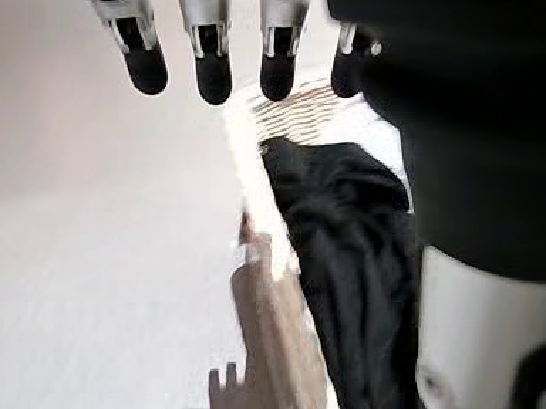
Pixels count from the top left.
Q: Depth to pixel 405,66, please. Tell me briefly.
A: Somewhere near 0.067 meters.
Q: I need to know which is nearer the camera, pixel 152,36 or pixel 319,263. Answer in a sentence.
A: Pixel 152,36 is closer.
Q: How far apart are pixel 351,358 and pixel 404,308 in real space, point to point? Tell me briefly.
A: 0.042 meters or so.
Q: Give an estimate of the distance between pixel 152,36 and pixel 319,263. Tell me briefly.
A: About 0.175 meters, straight-line.
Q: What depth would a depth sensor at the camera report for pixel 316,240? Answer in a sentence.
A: It's roughly 0.300 meters from the lens.
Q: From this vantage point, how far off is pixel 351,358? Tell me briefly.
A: Around 0.251 meters.
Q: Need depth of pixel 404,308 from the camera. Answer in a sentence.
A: I'd estimate 0.264 meters.
